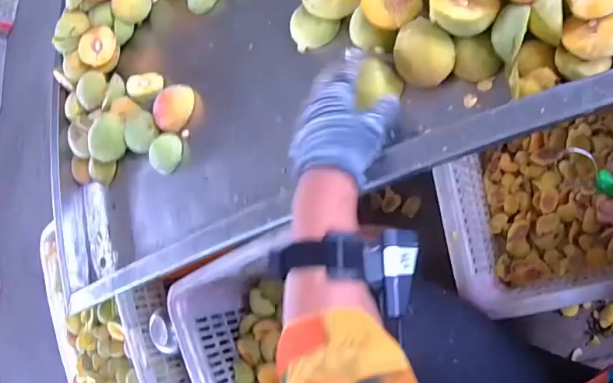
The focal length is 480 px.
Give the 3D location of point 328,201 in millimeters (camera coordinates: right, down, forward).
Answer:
(17, 8, 357)

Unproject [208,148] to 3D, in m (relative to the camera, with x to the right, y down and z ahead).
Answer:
(-0.131, -0.056, 0.622)

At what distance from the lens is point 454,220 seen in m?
0.559

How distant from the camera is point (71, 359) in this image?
105.0 centimetres

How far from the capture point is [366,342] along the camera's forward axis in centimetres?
31.5

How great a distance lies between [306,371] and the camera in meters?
0.306

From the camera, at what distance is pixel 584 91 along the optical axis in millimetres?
320

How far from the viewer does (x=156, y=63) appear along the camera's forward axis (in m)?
0.718

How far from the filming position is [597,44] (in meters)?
0.309

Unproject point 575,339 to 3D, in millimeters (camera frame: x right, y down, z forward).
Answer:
(447, 252, 691)

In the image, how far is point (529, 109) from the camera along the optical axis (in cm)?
34.5

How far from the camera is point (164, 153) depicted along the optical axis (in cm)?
64.0
